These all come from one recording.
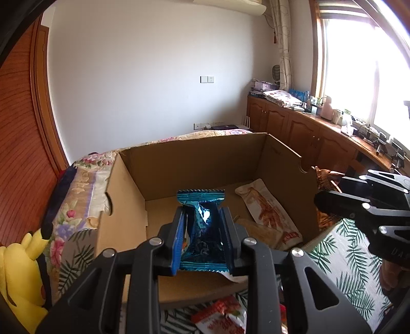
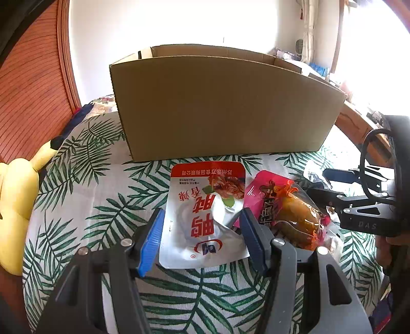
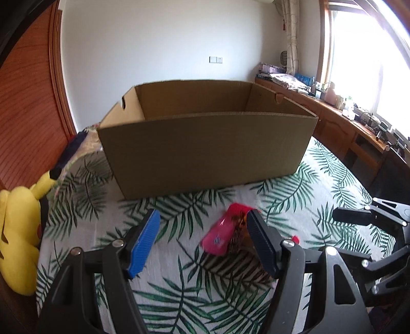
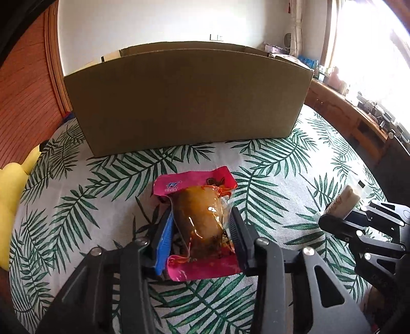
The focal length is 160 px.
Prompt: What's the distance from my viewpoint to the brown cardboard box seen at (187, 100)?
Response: I'd say 0.15 m.

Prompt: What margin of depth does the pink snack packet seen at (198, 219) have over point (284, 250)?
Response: Close to 0.03 m.

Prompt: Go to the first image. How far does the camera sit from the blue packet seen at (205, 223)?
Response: Close to 0.11 m.

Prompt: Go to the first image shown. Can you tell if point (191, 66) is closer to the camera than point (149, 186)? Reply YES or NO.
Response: NO

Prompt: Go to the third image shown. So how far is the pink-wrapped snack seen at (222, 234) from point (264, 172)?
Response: The distance is about 0.12 m.

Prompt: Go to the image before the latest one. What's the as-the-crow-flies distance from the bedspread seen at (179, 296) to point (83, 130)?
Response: About 1.22 m, straight-line.

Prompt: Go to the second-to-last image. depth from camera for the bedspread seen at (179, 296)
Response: About 0.12 m from the camera.

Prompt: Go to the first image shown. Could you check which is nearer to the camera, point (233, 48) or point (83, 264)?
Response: Point (83, 264), by the look of it.

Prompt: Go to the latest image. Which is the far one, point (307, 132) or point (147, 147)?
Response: Point (307, 132) is further away.

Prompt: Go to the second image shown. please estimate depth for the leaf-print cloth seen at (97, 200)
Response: Looks like 0.14 m.

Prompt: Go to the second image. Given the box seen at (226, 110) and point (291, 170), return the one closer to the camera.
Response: The box seen at (226, 110) is closest.

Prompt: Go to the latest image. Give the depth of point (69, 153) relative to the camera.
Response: Roughly 0.19 m.

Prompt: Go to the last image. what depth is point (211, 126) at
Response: Looks like 0.19 m.

